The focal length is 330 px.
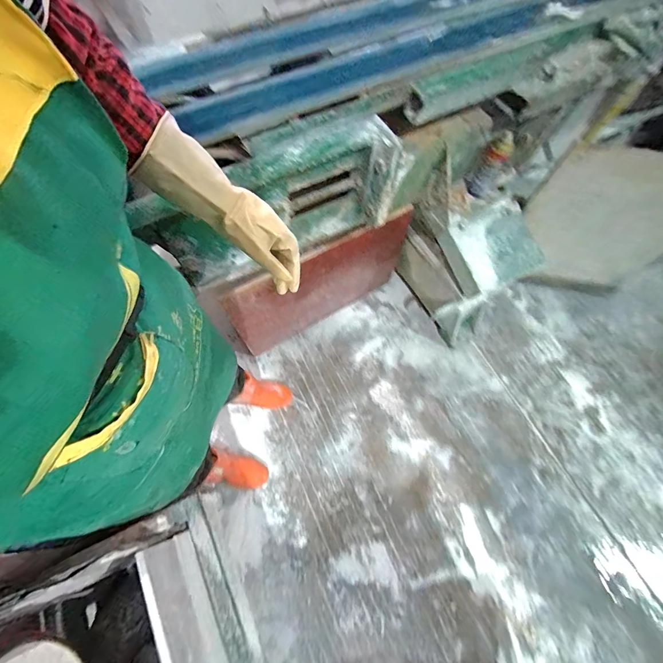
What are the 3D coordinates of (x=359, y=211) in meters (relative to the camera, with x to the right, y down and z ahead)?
(0.068, -0.294, 0.818)

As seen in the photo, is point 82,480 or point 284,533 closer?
point 82,480

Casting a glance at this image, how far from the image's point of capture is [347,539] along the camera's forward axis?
3.184 ft

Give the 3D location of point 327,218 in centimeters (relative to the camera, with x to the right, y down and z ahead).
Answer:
(-1.0, -26.7, 78.8)

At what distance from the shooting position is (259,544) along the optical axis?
3.130 ft

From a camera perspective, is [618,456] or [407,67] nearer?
[407,67]

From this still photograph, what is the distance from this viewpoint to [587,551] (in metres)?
0.953

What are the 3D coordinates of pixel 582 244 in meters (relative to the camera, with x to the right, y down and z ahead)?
(0.805, -0.278, 1.069)

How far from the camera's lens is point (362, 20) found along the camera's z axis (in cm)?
73.4

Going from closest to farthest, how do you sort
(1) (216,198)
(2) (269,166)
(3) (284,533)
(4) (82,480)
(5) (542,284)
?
(4) (82,480) → (1) (216,198) → (2) (269,166) → (3) (284,533) → (5) (542,284)

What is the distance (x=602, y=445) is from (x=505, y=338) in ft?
1.419

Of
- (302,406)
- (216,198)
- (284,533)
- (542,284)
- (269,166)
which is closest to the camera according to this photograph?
(216,198)

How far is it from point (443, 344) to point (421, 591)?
73.8 centimetres

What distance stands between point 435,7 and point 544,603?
154.3 cm

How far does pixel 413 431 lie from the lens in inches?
42.81

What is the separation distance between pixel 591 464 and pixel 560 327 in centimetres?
47.6

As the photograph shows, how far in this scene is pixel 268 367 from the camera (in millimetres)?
1159

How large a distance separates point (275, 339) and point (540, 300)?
3.264ft

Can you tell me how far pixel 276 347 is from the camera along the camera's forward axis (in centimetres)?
118.0

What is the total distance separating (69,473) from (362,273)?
3.009 feet

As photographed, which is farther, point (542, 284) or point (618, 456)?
point (542, 284)

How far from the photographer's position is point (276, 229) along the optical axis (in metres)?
0.462

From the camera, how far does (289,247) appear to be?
1.568 feet
